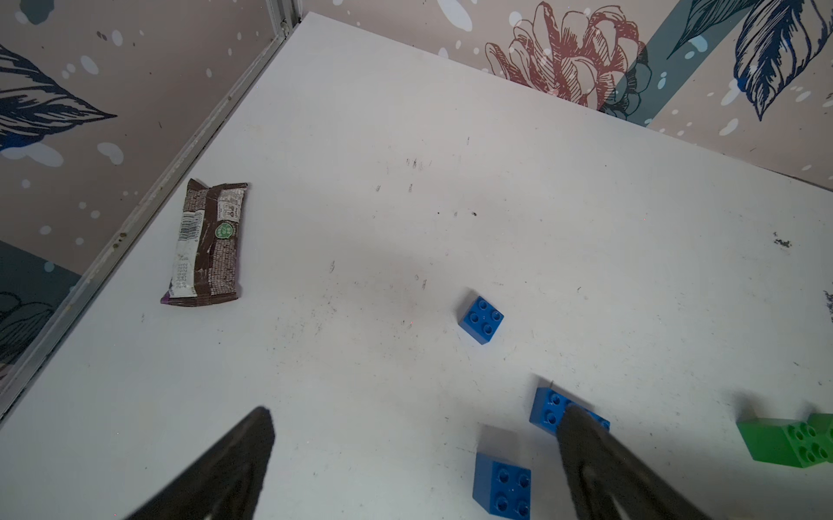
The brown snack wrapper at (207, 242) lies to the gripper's left.
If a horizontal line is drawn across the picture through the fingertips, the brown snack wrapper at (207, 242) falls above it.
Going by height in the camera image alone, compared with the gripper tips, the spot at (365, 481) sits lower.
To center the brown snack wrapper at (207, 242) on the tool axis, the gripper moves 200 mm to the left and 30 mm down.
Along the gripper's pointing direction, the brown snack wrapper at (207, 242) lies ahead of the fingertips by 193 mm.
